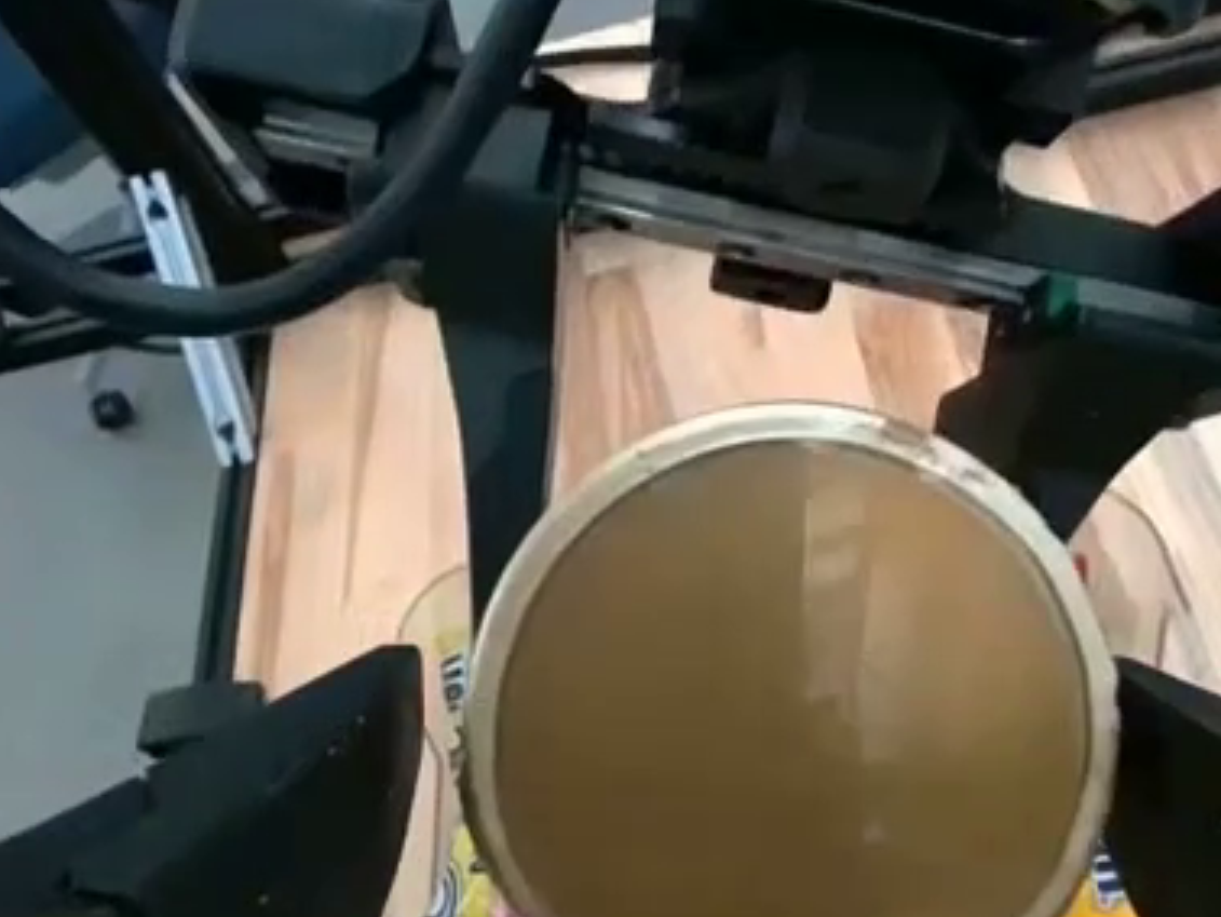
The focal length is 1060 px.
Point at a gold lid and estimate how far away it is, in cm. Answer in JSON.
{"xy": [791, 717], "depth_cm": 9.5}
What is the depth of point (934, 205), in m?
0.16
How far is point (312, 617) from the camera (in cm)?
50.5
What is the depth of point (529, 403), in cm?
14.7
